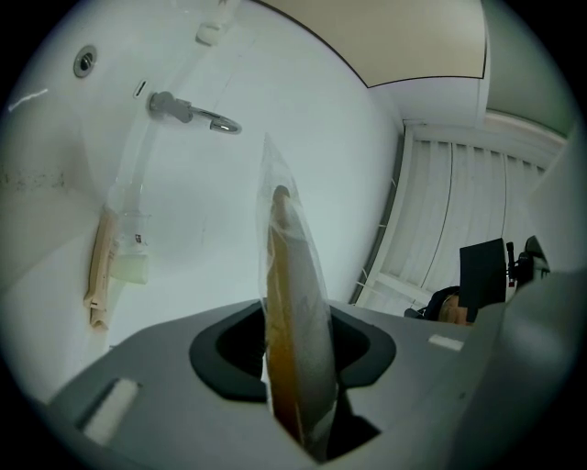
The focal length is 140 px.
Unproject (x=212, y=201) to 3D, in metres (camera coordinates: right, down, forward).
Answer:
(-0.263, -0.104, 0.406)

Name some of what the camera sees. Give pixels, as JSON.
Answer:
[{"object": "bagged slipper", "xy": [295, 313]}, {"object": "metal tap-like fitting", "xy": [193, 111]}]

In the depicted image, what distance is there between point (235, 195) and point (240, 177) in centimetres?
6.3

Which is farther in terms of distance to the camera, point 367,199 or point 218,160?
point 367,199

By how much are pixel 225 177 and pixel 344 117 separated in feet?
2.518

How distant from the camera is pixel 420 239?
1172 mm

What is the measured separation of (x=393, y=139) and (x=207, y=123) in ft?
5.783

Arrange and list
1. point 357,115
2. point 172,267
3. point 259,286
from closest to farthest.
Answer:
1. point 172,267
2. point 259,286
3. point 357,115

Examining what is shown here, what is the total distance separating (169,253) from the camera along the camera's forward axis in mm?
356

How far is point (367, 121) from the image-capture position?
795 millimetres

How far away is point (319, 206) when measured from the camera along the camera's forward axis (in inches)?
28.40

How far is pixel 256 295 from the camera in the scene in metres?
0.628

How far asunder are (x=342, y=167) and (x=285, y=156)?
1.342 feet

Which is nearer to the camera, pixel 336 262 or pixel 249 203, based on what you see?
pixel 249 203

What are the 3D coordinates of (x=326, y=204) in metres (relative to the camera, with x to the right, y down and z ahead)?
(0.188, -0.164, 0.753)

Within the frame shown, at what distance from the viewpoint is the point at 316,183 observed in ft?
2.173

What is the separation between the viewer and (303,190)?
0.622 meters

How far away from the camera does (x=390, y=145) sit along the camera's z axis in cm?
114.1
